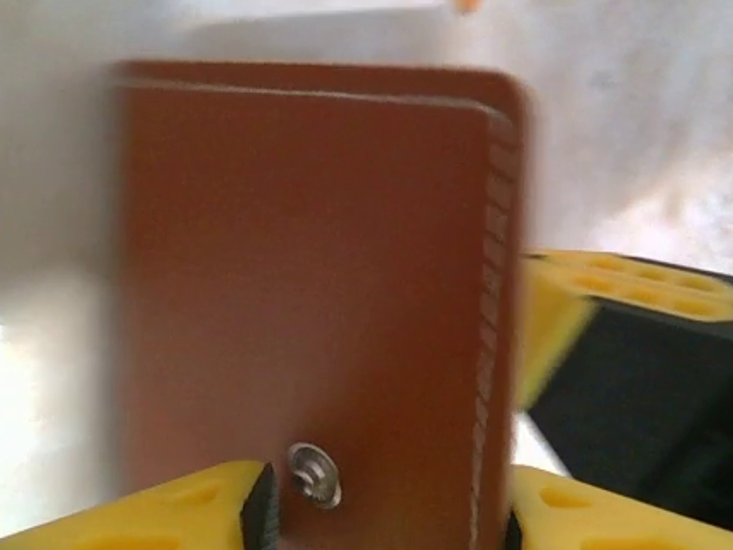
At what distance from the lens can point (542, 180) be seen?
0.727 feet

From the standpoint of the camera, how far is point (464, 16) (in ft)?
0.546

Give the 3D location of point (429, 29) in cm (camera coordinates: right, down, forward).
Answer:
(1.5, -5.9, 15.9)

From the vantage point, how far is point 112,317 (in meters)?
0.124

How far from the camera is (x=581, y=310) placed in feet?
0.517

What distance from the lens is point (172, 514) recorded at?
75 mm

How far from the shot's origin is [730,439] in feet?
0.493

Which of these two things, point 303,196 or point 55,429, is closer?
point 303,196

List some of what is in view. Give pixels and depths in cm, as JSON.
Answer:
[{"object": "card holder", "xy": [321, 314], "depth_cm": 8.5}]

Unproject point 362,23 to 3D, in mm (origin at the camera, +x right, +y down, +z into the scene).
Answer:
(-1, -54, 143)

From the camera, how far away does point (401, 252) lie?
0.075 meters

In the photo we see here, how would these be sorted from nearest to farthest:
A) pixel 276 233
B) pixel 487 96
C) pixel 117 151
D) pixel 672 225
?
pixel 487 96 → pixel 276 233 → pixel 117 151 → pixel 672 225

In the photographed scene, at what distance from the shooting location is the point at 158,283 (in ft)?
0.359

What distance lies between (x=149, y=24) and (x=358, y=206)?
0.059 meters

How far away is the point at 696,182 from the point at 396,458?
0.307 metres

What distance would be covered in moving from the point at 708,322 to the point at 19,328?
0.459 ft

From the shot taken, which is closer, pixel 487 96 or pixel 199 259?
pixel 487 96

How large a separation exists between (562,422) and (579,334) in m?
0.023
